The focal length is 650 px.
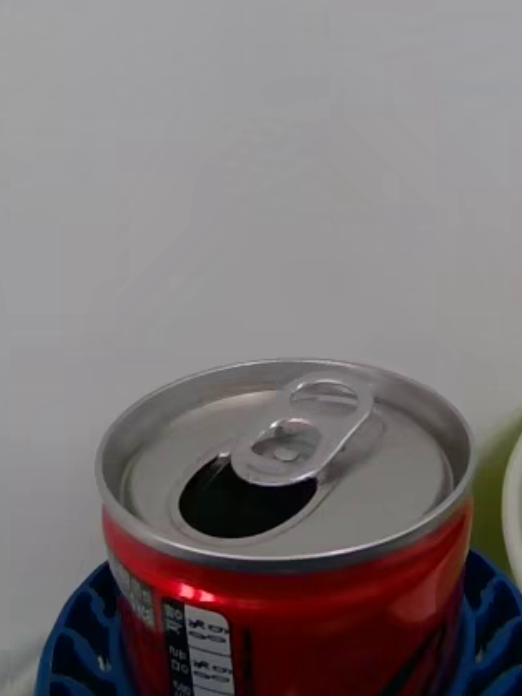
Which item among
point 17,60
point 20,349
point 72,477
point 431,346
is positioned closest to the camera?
point 17,60

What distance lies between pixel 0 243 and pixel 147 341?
0.156ft

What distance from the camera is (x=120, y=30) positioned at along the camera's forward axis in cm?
16.1

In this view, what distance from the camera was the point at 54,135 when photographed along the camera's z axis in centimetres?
16.4

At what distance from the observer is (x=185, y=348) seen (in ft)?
0.65

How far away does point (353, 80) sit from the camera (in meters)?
0.19

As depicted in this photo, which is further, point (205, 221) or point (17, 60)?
point (205, 221)

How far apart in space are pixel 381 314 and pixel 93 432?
10.3cm

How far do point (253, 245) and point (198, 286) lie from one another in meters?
0.02

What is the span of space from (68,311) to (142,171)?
0.04 metres

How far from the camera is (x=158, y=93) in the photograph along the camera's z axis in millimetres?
170

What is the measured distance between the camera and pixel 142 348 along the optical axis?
193 mm

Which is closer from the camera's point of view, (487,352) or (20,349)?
(20,349)

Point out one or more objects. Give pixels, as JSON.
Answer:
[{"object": "small red can", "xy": [286, 580]}]

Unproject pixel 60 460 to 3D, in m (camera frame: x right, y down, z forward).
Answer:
(-0.058, 0.033, 0.195)

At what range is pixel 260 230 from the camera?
7.71 inches

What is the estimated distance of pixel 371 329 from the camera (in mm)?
226

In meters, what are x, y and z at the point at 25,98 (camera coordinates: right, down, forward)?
(-0.056, -0.060, 0.159)
